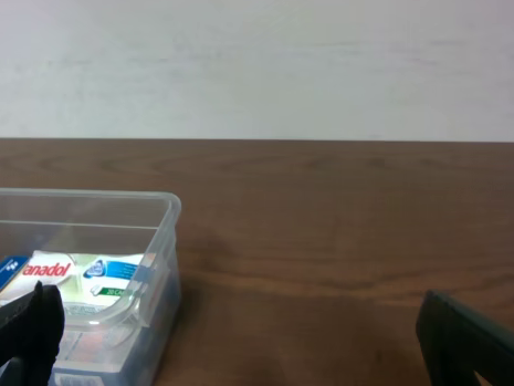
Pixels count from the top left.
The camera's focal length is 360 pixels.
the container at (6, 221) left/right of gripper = Left
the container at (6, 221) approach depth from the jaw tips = 221 mm
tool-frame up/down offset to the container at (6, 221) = Down: 102 mm
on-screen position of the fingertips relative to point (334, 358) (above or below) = Above
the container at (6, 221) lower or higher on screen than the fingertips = Higher
